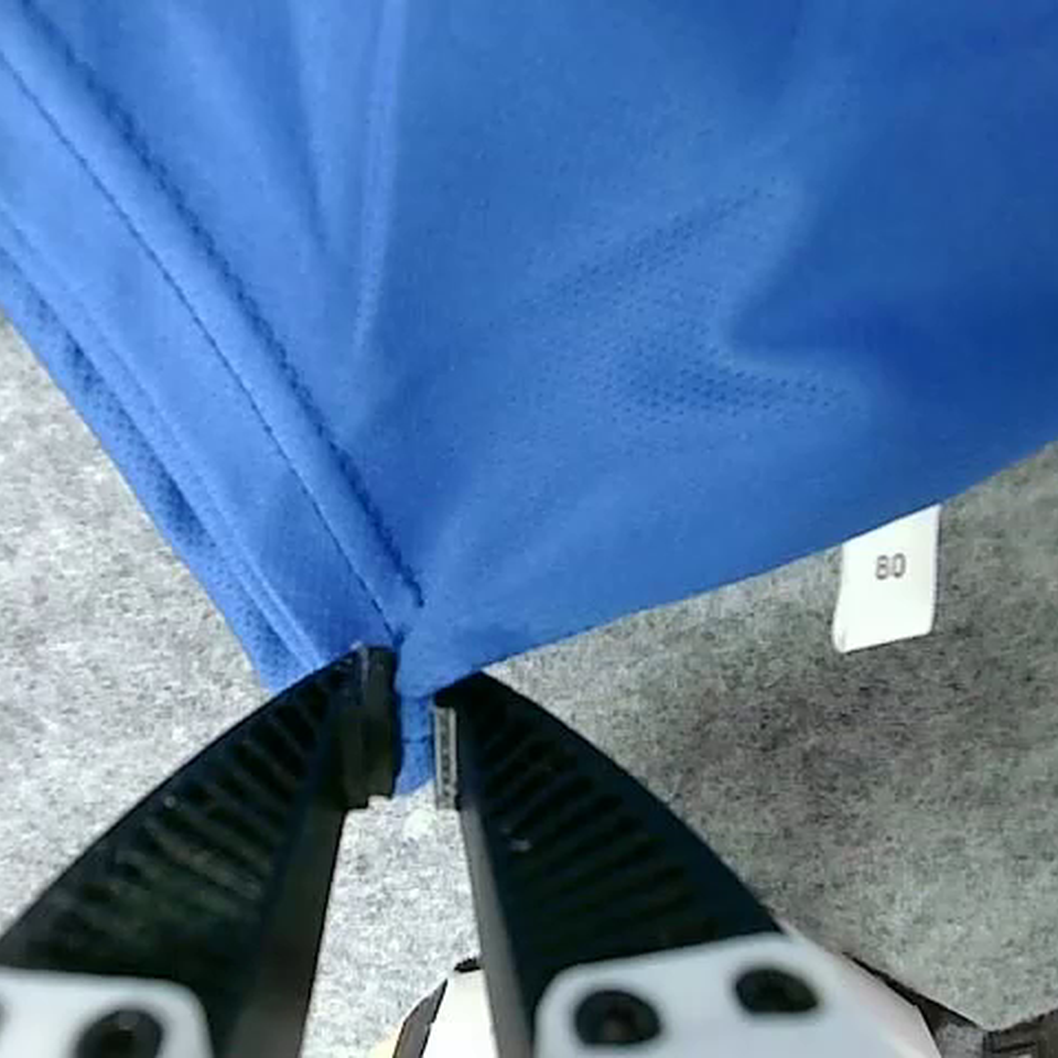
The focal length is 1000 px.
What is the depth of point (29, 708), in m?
0.17
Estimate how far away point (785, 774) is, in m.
0.17
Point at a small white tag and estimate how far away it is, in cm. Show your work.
Location: (891, 563)
Endpoints: (842, 577), (934, 580)
Span in pixels = √((934 - 842)² + (580 - 577)²) = 92 px
Actual span ≈ 1.4 cm
Depth = focal length × actual span / span in pixels = 1000 × 1.4 / 92 = 15.2 cm
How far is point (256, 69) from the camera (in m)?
0.12
